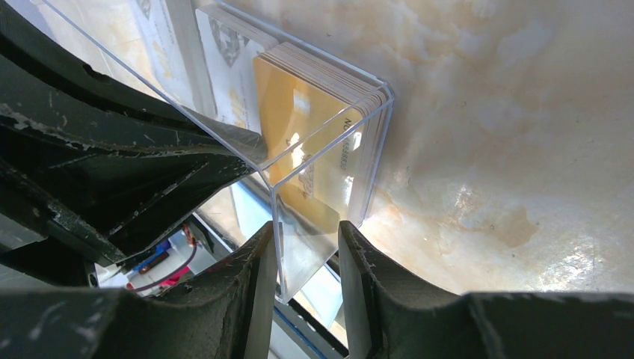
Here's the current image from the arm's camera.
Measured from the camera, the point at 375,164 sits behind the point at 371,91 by one inch.
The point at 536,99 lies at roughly three inches from the camera.
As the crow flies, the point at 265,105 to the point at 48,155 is three inches.
